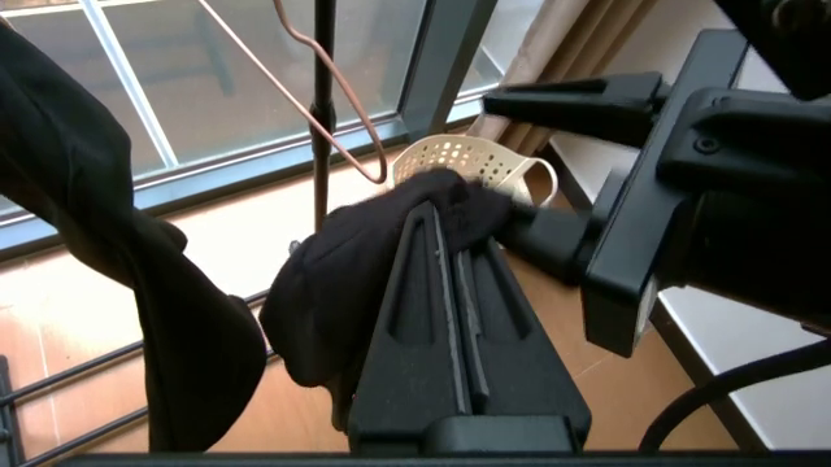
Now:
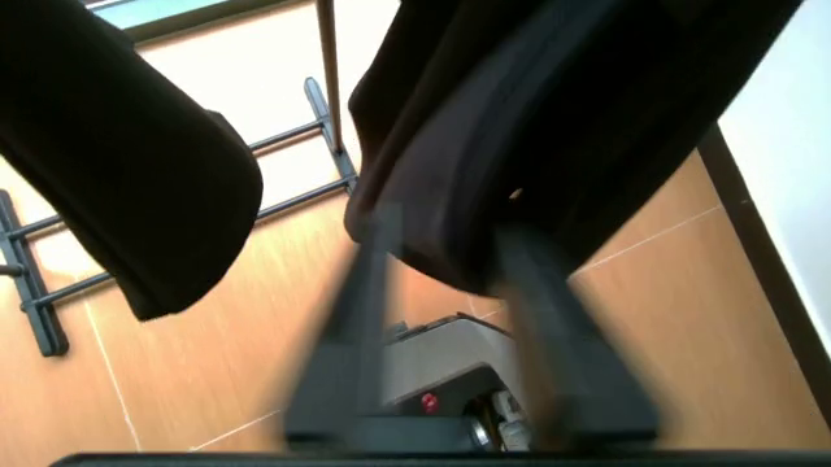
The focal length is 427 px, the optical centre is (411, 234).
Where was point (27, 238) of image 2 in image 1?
[16, 402]
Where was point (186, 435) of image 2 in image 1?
out of view
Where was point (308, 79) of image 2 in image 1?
[293, 242]
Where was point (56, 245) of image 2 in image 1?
[43, 408]
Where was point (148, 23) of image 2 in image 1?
[159, 205]
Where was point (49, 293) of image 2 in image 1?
[26, 461]
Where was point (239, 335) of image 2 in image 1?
out of view
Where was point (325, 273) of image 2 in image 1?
[306, 416]
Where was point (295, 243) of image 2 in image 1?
[278, 389]
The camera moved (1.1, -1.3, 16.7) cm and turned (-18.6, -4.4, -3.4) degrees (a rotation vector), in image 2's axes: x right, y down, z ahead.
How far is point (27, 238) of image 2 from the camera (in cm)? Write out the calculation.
In image 1: (16, 402)
Lens distortion: small
Without the rotation = (16, 402) rotated by (18.6, 4.4, 3.4) degrees = (89, 231)
Shift in x = 89 - 27 = 62 px
Pixels from centre = 89 - 411 = -322 px
Depth = (focal length * move right - pixels from centre * move ahead) / shift = (427 * 1.1 - (-322) * 16.7) / 62 = (469.7 - (-5377.4)) / 62 = 5847.1 / 62 = 94.3 cm
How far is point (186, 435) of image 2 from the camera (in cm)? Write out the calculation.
In image 1: out of view, so can't triangulate
Estimated depth ≈ 94.7 cm
